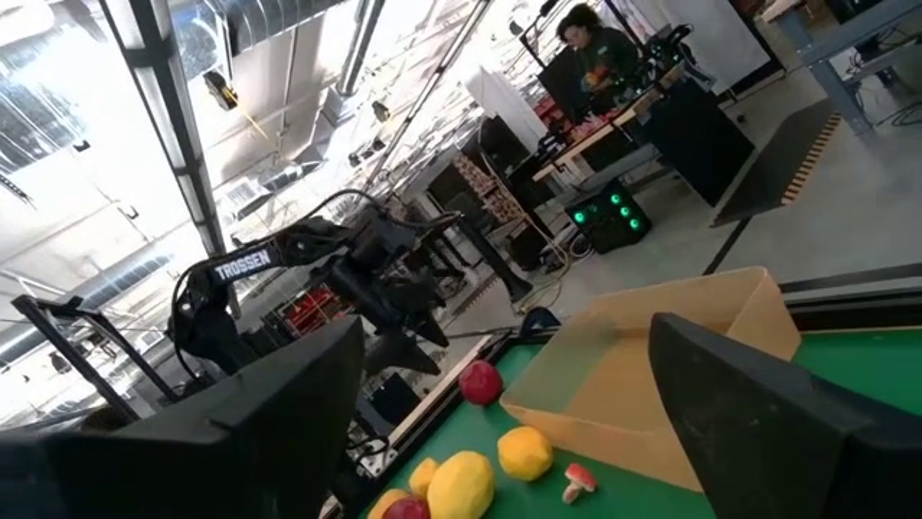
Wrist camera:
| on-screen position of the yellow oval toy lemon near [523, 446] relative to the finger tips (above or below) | below |
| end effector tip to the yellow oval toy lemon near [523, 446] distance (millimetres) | 415 |
